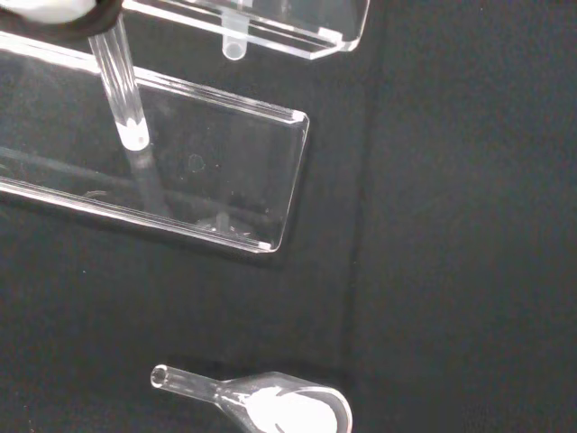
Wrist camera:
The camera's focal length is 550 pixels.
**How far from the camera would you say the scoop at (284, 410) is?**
28.7 cm

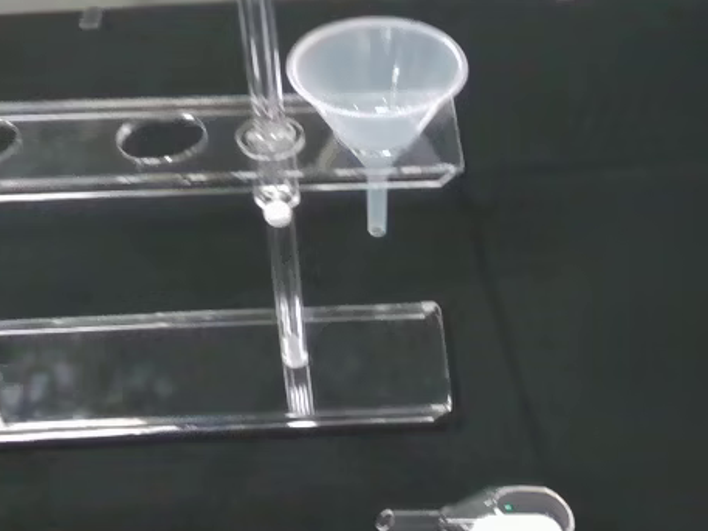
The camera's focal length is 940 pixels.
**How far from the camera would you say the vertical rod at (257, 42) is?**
46.1 cm

